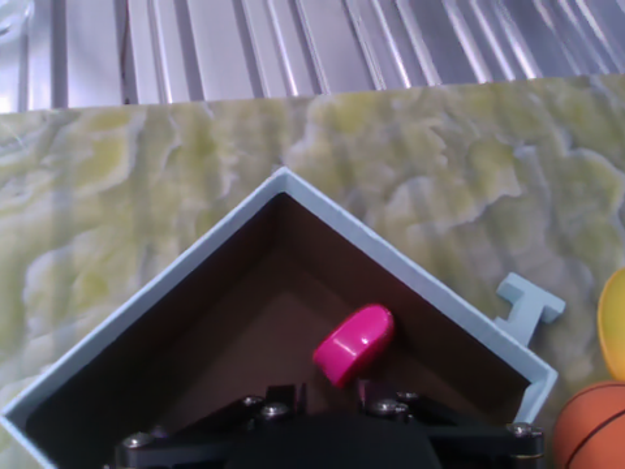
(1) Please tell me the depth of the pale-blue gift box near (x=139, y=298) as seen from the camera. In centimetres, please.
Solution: 23.2 cm or so.
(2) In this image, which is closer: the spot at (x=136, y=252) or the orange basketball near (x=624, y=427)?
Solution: The orange basketball near (x=624, y=427) is closer.
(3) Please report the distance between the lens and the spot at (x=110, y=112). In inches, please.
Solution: 14.1 in from the camera.
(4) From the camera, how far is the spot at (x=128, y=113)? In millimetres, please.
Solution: About 360 mm.
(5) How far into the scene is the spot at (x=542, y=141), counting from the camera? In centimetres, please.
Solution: That's 38.9 cm.
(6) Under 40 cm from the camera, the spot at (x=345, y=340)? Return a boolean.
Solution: true
